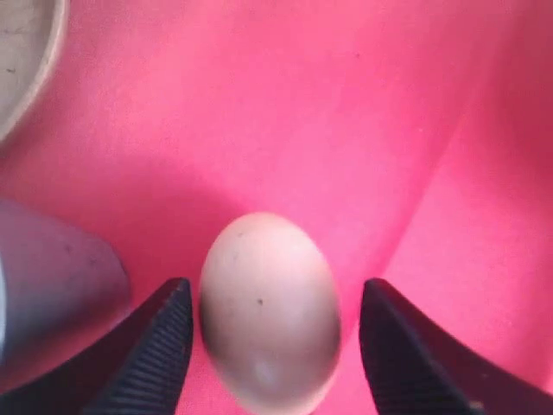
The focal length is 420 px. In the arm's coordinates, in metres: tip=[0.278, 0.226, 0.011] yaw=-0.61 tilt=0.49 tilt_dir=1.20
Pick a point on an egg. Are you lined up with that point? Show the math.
Egg: pixel (270, 313)
Going straight down, the gripper lands at: (280, 310)
Offset right in the picture ≈ -0.001 m
Offset up in the picture ≈ 0.002 m
Picture right, in the arm's axes = (cos(yaw), sin(yaw)) = (cos(-0.61), sin(-0.61)) = (0.820, -0.573)
Picture up, in the arm's axes = (-sin(yaw), cos(yaw)) = (0.573, 0.820)
Move = offset right × picture right + offset up × picture up = -0.001 × (0.820, -0.573) + 0.002 × (0.573, 0.820) = (0.000, 0.002) m
Goal = tip + move = (0.278, 0.226) + (0.000, 0.002) = (0.278, 0.228) m
Distance to move = √(0.000² + 0.002²) = 0.002 m
Lined up (within 0.02 m)? 0.002 < 0.02, so yes
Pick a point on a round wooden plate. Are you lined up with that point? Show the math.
Round wooden plate: pixel (31, 23)
Going straight down, the gripper lands at: (280, 310)
Offset right in the picture ≈ -0.103 m
Offset up in the picture ≈ 0.104 m
Picture right, in the arm's axes = (cos(yaw), sin(yaw)) = (cos(-0.61), sin(-0.61)) = (0.820, -0.573)
Picture up, in the arm's axes = (-sin(yaw), cos(yaw)) = (0.573, 0.820)
Move = offset right × picture right + offset up × picture up = -0.103 × (0.820, -0.573) + 0.104 × (0.573, 0.820) = (-0.025, 0.144) m
Goal = tip + move = (0.278, 0.226) + (-0.025, 0.144) = (0.253, 0.370) m
Distance to move = √((-0.025)² + 0.144²) = 0.146 m
Lined up (within 0.02 m)? 0.146 ≥ 0.02, so no
